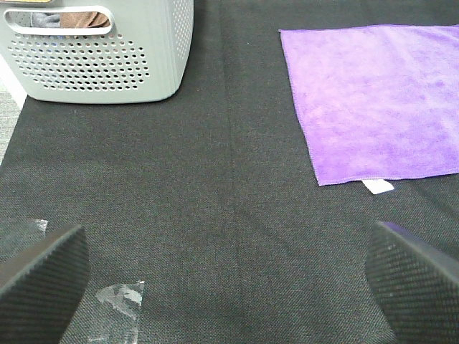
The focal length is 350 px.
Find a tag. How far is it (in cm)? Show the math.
Location: (376, 185)
Edge pixels: (366, 186), (393, 186)
Apparent size = 393 - 366 = 27 px
Real size ≈ 3.3 cm
Depth = focal length · real size / apparent size = 350 · 3.3 / 27 = 42.8 cm
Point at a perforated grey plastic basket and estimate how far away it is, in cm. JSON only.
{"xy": [130, 61], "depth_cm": 46.1}
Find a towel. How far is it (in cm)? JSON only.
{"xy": [375, 89], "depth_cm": 53.9}
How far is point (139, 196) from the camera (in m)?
0.428
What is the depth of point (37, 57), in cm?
45.6
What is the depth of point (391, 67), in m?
0.567
